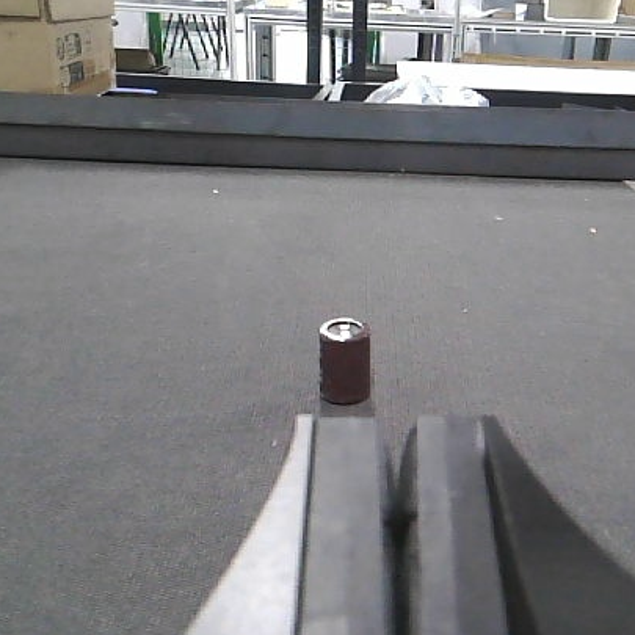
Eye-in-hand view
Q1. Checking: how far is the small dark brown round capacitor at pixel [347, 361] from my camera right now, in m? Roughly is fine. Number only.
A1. 0.42

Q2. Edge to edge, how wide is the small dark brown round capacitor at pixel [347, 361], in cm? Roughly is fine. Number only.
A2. 3

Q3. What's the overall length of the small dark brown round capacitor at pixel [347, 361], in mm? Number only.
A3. 50

